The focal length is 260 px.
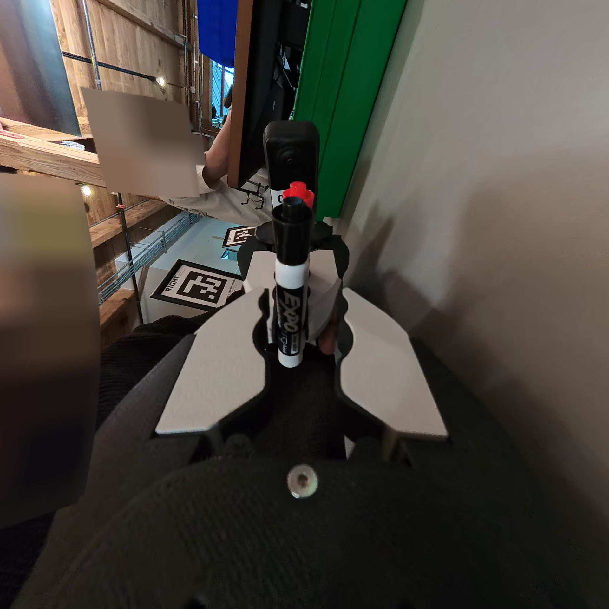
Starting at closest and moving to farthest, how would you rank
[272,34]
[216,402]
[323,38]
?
[216,402] < [323,38] < [272,34]

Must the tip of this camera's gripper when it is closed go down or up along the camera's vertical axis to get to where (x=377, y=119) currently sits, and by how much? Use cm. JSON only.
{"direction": "up", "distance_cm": 22.0}

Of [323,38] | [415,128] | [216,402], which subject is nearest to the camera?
[216,402]

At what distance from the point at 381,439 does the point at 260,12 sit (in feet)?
2.763

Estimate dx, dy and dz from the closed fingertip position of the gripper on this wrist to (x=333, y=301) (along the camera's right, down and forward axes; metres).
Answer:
(0.020, 0.005, 0.026)

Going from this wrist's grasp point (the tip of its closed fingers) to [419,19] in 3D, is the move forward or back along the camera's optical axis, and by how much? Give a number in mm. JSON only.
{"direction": "forward", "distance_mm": 93}

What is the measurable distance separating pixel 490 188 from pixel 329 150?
1.017 feet

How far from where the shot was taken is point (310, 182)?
9.02 inches

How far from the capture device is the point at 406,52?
254 millimetres

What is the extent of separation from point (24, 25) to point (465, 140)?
284.1 centimetres

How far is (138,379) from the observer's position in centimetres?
33.8

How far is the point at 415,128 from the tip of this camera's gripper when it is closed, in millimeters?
167

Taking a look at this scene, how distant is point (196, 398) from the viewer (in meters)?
0.071

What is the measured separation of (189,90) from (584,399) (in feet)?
22.438

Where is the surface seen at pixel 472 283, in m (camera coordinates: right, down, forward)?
(0.073, -0.009, 0.112)

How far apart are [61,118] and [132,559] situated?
9.351 ft

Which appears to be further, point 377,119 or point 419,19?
point 377,119

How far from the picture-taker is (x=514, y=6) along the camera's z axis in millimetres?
119

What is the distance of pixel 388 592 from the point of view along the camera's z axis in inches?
1.51

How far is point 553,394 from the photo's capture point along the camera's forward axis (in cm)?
7.3

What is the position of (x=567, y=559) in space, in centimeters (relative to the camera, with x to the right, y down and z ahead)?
(6.5, 6.4, 6.4)

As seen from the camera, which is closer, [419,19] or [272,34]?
[419,19]

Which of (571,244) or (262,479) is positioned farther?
(571,244)

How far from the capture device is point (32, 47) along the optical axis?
163.3 centimetres

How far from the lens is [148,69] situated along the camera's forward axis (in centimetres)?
401.5

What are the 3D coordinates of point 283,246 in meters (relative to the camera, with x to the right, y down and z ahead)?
(-0.009, -0.026, 0.113)

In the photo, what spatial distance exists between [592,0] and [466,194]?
0.210 ft
